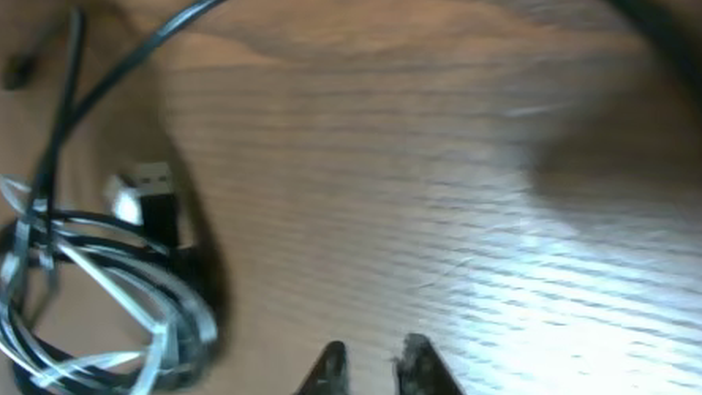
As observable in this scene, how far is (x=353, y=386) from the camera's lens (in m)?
0.172

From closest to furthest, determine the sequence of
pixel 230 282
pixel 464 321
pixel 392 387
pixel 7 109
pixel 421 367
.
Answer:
pixel 421 367 < pixel 464 321 < pixel 392 387 < pixel 230 282 < pixel 7 109

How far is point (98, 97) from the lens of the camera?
0.221 m

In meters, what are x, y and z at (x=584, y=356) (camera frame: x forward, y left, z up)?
(0.122, -0.056, -0.038)

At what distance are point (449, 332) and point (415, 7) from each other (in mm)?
88

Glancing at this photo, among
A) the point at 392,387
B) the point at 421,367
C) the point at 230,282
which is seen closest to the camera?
the point at 421,367

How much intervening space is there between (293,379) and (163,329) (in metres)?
0.051

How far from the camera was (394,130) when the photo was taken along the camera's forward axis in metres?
0.139

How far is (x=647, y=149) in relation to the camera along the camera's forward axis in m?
0.104

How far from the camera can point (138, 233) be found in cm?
18.9

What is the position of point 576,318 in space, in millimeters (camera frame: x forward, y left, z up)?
(121, -54, -29)

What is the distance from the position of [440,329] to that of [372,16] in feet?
0.289

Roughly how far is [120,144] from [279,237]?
94mm

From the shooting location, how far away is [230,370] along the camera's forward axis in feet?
0.701

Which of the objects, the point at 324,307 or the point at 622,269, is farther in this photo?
the point at 324,307

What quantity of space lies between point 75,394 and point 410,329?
0.454 feet

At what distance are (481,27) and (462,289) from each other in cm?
6.7

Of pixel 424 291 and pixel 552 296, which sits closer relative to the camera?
pixel 552 296

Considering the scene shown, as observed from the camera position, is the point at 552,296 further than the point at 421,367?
Yes

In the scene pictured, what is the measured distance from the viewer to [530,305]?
0.127 meters

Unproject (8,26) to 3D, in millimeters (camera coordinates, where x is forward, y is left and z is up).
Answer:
(259, 171, 86)

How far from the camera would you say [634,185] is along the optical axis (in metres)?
0.106

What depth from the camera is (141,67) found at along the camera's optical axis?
0.201 meters
